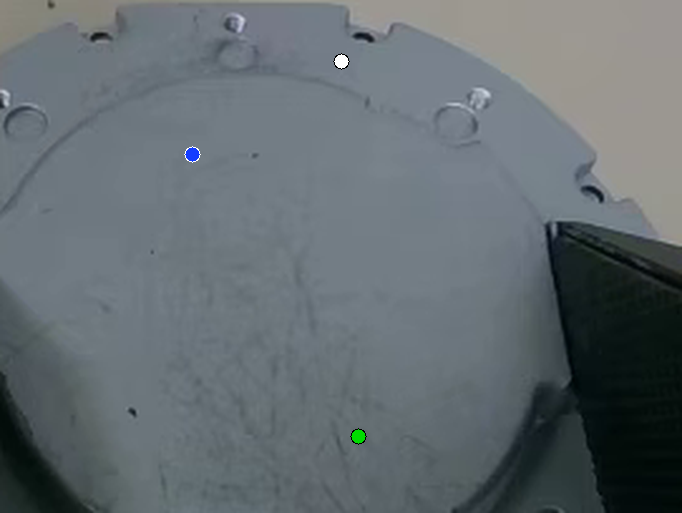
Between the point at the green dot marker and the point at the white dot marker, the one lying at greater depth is the point at the white dot marker.
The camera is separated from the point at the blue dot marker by 10.0 cm.
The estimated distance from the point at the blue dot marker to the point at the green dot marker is 3.2 cm.
